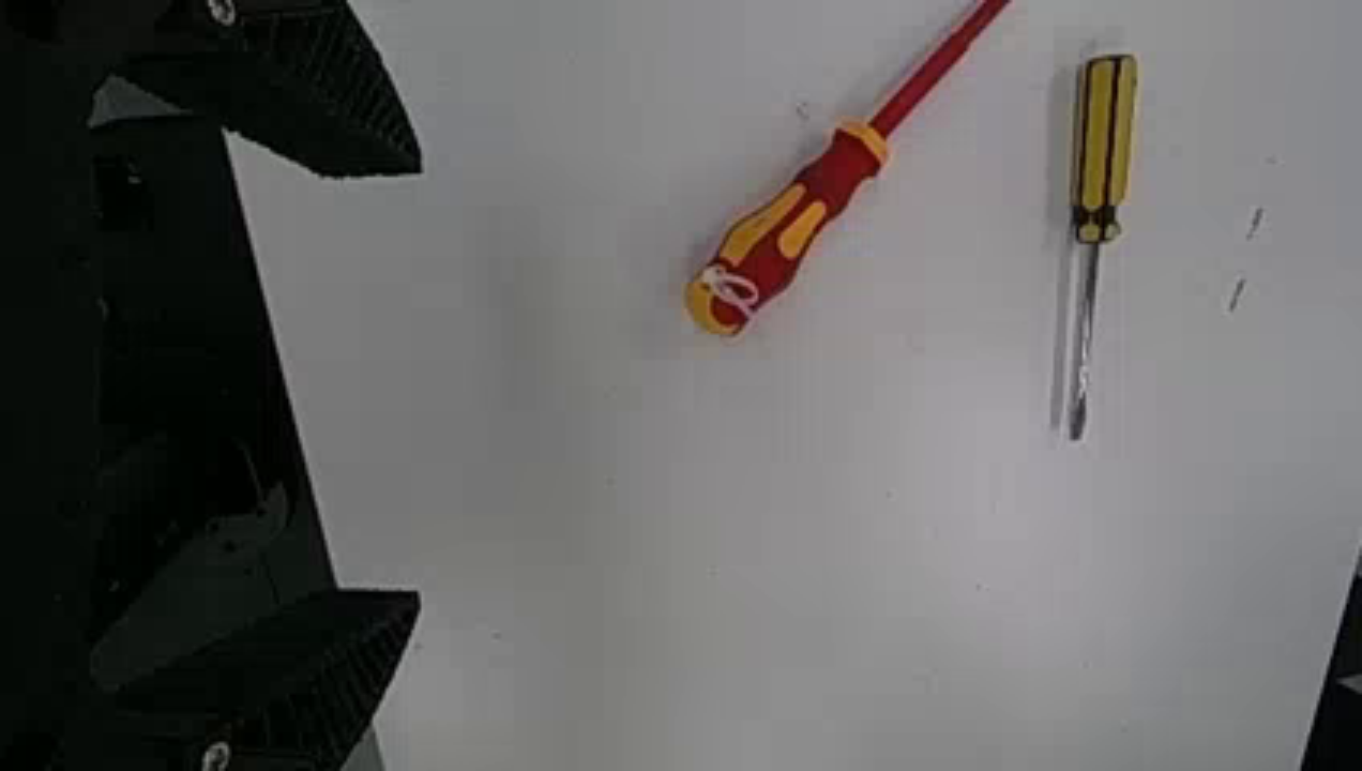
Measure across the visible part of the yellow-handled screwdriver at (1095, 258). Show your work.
Actual size ≈ 17.6 cm
Edges: (1083, 432), (1110, 58)
Apparent size = √((1110 − 1083)² + (432 − 58)²) = 375 px
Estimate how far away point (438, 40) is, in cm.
24.4
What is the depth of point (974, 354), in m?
0.33
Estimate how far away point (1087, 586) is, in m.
0.40
